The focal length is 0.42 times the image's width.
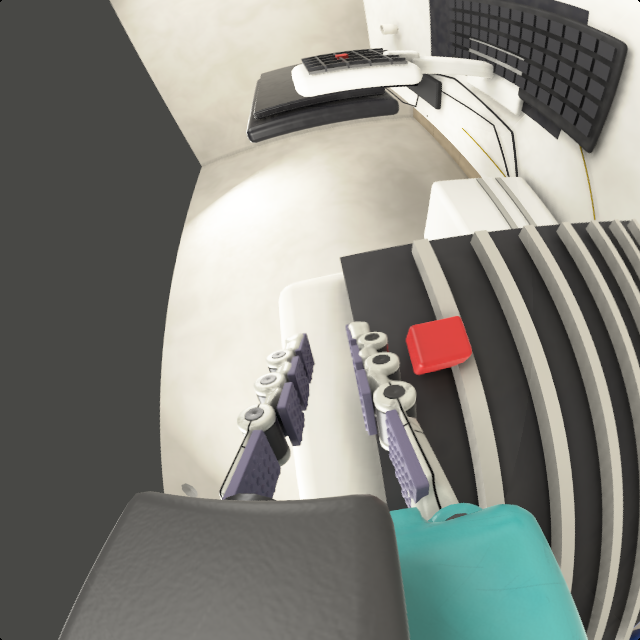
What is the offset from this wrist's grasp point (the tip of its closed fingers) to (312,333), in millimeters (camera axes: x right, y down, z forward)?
(-12, -10, 86)

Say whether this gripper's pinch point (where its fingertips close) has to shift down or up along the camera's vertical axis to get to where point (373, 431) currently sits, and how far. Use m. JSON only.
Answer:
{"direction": "down", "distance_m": 0.022}

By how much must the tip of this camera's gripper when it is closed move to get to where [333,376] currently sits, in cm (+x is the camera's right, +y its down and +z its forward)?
(0.6, 2.4, 6.7)

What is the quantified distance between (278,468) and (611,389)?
263 millimetres

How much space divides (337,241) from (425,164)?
1.286 m

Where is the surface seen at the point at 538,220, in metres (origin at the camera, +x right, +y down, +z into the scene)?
(0.576, -0.262, 0.519)

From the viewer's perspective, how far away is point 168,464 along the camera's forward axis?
1457 mm

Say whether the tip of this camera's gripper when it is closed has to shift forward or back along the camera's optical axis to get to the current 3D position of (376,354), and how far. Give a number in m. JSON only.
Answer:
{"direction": "back", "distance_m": 0.032}

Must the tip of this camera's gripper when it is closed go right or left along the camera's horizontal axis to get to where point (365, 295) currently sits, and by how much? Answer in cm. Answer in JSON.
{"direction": "right", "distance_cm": 3.0}

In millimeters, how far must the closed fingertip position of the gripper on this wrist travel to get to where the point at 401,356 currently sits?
61

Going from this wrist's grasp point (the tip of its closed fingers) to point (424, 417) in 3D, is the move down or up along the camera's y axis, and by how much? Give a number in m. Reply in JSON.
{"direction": "down", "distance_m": 0.042}

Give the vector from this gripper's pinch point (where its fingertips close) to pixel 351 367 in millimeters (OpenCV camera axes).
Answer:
(20, 16, 67)

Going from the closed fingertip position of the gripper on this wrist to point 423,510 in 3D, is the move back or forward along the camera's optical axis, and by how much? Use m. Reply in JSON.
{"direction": "back", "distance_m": 0.097}

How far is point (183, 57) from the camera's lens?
5.211 ft

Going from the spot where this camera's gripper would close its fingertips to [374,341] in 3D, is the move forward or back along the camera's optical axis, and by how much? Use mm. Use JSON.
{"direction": "back", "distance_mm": 19}

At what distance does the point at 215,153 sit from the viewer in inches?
110.78

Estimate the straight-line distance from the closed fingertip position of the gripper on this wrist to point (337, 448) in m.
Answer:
0.087

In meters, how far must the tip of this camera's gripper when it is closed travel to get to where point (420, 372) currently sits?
0.055

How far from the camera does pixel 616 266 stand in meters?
0.149

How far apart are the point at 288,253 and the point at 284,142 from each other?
1.819 metres
